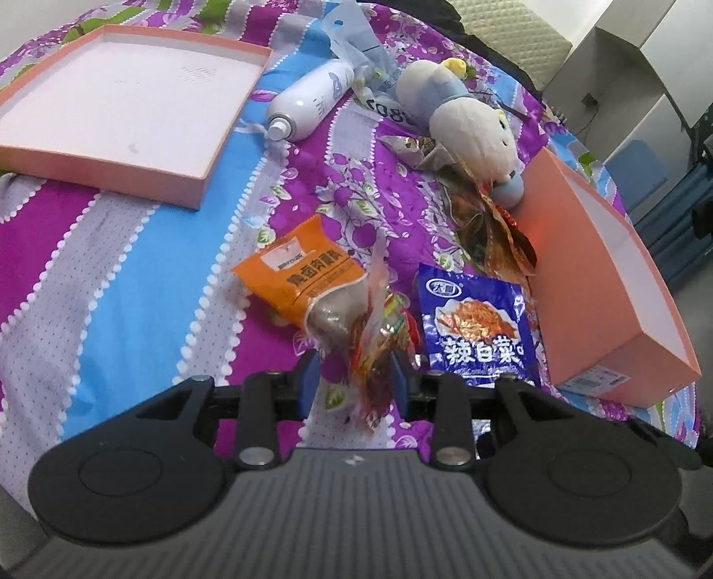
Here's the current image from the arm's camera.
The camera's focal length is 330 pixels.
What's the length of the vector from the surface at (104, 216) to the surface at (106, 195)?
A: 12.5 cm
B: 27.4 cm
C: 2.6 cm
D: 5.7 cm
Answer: C: 2.6 cm
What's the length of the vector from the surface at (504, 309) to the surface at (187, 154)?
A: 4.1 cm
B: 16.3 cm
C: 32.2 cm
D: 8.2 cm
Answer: C: 32.2 cm
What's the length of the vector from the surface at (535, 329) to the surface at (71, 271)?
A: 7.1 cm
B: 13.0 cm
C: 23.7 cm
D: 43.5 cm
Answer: D: 43.5 cm
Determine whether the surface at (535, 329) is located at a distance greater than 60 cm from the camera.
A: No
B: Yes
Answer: A: No
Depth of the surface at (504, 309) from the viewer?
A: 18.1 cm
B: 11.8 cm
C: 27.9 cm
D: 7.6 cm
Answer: C: 27.9 cm
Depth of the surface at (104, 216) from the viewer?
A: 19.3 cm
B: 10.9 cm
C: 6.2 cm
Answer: A: 19.3 cm
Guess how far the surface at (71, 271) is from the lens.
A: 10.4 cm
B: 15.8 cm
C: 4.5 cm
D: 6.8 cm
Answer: B: 15.8 cm
